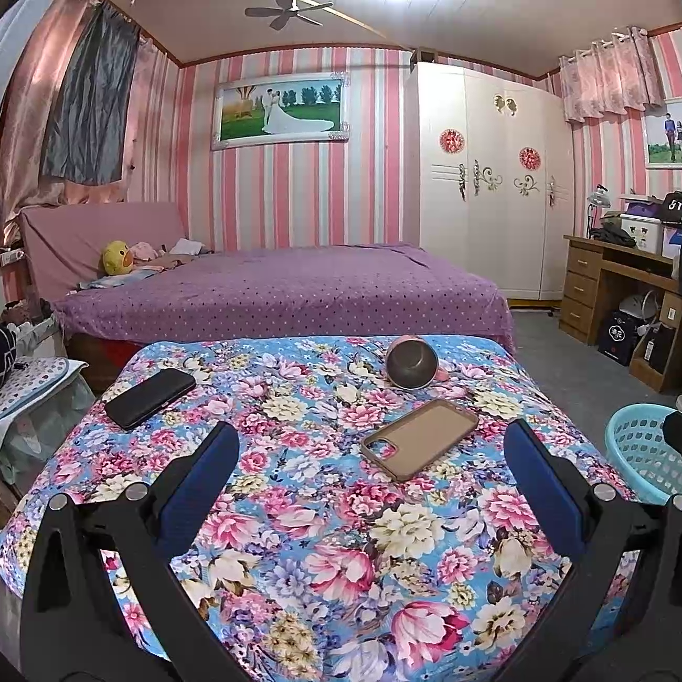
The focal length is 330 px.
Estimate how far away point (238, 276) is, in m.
1.447
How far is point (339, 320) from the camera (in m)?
1.167
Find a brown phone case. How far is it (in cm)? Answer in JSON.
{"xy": [419, 438], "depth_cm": 36.9}
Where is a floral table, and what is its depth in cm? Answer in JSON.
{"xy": [317, 551], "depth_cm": 22.3}
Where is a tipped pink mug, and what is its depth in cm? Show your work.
Position in the image: (414, 362)
Opposite edges: (385, 366), (438, 360)
Size in pixels = √((438 - 385)² + (366 - 360)²) = 53 px
Actual size ≈ 8.0 cm
Depth = focal length × actual size / size in pixels = 330 × 8.0 / 53 = 49.8 cm
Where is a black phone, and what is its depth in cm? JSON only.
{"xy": [149, 396], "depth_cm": 40.1}
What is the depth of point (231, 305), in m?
1.109
